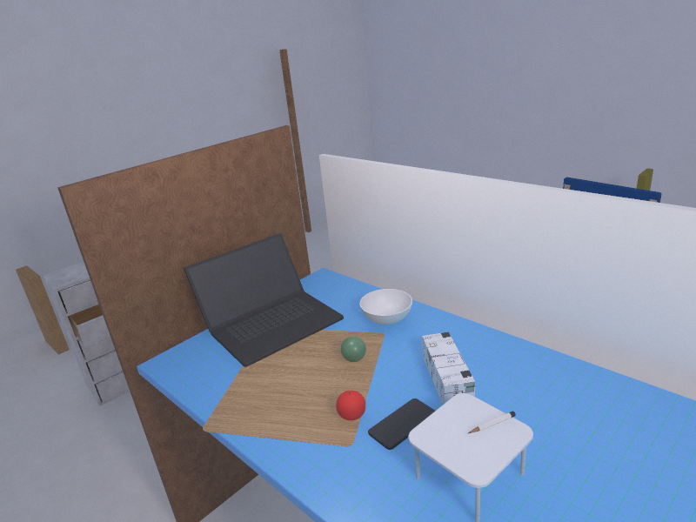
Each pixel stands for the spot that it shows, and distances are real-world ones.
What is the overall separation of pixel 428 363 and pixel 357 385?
19.1cm

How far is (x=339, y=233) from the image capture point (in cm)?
187.4

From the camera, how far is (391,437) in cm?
111.6

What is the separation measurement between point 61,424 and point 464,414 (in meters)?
2.23

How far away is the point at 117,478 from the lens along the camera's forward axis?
6.994ft

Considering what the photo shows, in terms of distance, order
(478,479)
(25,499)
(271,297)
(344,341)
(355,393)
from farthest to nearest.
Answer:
1. (25,499)
2. (271,297)
3. (344,341)
4. (355,393)
5. (478,479)

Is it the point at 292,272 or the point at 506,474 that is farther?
the point at 292,272

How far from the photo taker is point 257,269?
5.500 ft

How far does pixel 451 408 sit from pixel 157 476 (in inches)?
62.62

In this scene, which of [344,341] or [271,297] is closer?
[344,341]

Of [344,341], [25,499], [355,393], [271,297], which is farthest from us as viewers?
[25,499]

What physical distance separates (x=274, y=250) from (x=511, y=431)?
39.33 inches

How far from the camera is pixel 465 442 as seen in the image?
37.43 inches

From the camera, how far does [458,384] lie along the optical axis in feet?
3.81

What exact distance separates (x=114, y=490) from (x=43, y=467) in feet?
1.34

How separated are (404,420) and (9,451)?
2108 mm

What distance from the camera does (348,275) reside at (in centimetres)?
193.2

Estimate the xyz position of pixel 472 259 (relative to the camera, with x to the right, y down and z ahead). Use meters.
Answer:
(0.365, -0.004, 1.495)

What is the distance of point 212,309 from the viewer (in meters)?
1.58

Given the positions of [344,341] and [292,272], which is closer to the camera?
[344,341]

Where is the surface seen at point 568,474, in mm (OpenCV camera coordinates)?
(429, 416, 995)

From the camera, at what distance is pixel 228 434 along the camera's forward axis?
46.55 inches

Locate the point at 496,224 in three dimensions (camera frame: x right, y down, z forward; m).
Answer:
(0.405, -0.098, 1.395)
